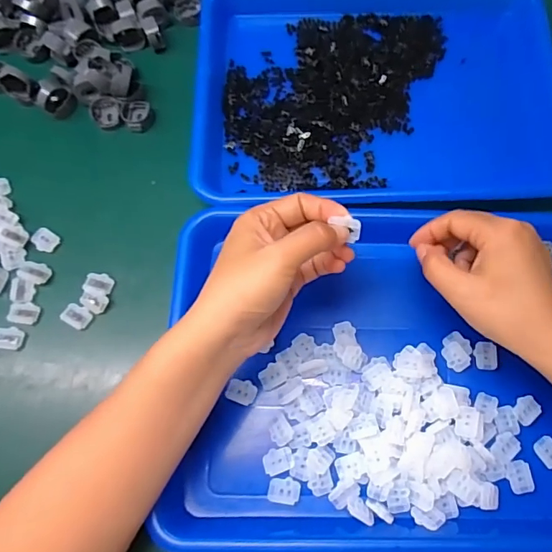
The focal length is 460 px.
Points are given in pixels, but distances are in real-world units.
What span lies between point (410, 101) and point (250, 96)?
14.7cm

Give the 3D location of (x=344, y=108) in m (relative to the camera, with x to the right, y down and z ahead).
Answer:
(0.065, -0.150, 0.420)

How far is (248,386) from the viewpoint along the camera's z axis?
348 mm

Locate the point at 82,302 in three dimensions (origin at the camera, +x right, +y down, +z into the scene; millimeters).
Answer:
(-147, 22, 388)

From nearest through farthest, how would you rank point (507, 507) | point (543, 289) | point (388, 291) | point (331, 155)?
point (543, 289) < point (507, 507) < point (388, 291) < point (331, 155)

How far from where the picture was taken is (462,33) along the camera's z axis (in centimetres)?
43.9

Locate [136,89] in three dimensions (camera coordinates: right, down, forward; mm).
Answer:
(-120, -167, 449)

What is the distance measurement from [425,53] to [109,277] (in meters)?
0.352

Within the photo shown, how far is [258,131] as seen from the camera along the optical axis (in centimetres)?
42.4

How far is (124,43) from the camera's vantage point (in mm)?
477

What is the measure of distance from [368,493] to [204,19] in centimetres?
43.0

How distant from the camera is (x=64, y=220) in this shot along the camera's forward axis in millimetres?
422

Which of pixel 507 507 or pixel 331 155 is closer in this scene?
pixel 507 507

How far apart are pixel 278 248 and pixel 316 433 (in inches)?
5.55

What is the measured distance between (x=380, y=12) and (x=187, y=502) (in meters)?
0.474

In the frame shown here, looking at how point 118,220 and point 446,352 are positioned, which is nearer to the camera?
point 446,352

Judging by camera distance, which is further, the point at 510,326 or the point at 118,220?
the point at 118,220

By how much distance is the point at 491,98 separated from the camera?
40.9 cm

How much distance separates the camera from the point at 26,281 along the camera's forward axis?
39.9 cm

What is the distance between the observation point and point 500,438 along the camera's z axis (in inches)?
12.18

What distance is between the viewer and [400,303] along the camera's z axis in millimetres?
364

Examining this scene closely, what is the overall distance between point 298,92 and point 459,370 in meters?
0.285

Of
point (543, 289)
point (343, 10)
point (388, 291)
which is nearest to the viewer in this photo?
point (543, 289)
